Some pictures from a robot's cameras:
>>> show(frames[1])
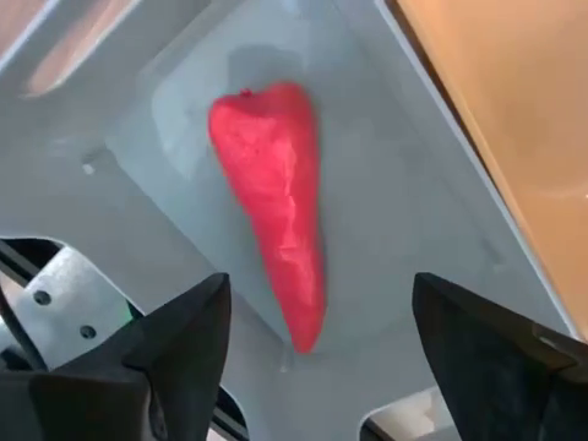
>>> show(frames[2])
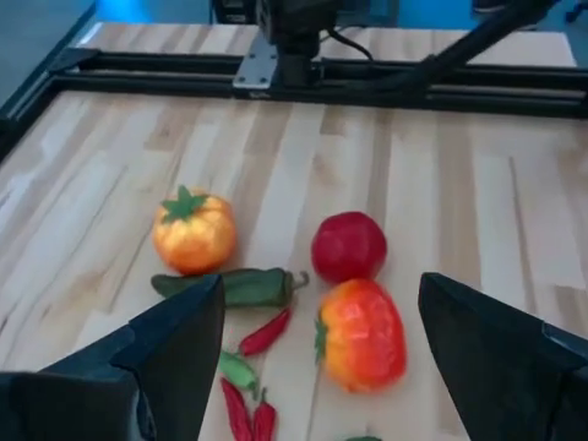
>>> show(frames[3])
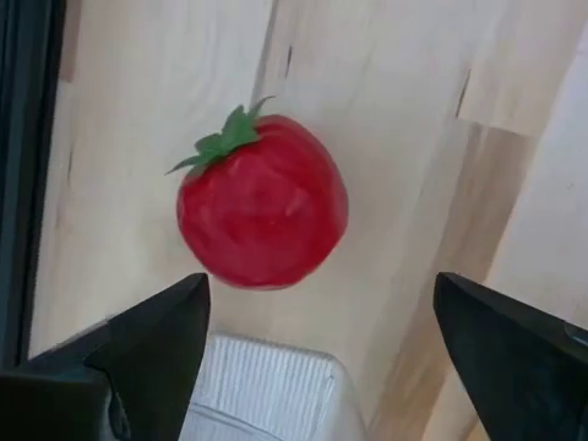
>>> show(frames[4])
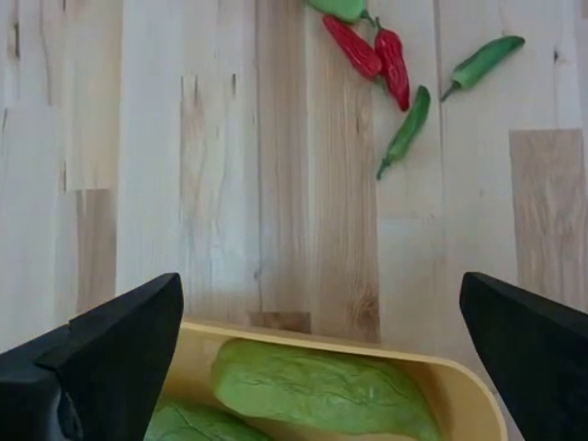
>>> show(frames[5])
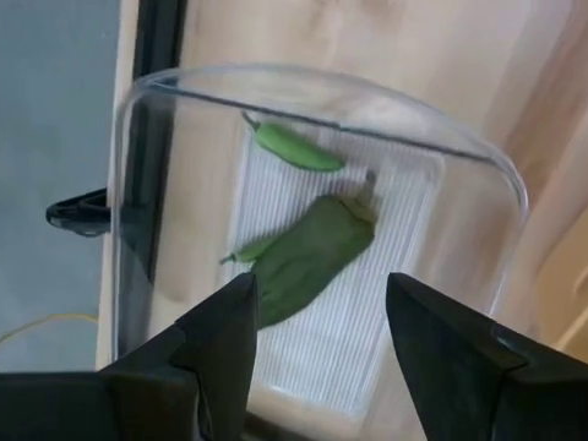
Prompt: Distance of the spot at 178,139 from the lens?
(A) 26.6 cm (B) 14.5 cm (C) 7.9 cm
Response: (A)

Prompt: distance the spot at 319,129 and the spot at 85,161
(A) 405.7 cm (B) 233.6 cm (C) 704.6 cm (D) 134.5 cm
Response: (D)

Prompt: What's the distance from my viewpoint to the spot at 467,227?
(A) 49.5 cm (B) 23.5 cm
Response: (B)

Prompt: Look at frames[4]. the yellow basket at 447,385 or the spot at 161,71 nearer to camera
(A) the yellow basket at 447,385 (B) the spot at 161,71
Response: (A)

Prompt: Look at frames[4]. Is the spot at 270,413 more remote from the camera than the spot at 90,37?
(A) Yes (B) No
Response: (B)

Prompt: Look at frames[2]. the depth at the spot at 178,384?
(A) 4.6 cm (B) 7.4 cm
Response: (B)

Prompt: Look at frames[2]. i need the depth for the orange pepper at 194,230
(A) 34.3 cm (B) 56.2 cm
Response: (A)

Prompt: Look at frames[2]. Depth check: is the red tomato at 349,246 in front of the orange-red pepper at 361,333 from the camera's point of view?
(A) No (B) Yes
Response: (A)

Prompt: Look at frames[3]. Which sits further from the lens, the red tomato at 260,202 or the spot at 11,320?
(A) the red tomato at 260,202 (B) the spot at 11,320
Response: (B)

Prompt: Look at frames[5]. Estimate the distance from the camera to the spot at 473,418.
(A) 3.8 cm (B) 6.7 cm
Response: (B)

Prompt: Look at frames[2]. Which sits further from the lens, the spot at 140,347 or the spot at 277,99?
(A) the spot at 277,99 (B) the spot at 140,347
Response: (A)

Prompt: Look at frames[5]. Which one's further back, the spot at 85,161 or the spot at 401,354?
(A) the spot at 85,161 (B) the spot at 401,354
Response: (A)

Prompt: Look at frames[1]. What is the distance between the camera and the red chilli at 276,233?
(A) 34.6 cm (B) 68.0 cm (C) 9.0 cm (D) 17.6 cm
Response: (D)

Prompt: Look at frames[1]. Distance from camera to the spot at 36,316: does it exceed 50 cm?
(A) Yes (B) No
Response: (B)

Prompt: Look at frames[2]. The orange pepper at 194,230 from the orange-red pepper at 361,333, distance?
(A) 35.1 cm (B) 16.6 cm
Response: (B)

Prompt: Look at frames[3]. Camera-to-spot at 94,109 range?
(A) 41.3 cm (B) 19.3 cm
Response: (B)

